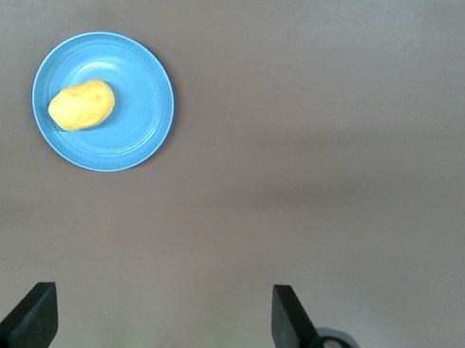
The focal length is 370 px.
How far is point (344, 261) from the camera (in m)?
0.630
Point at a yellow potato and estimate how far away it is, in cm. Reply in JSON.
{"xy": [83, 105], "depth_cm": 49.0}
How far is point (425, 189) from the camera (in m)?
0.602
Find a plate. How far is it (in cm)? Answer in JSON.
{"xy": [125, 139], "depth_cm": 55.2}
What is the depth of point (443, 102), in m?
0.565
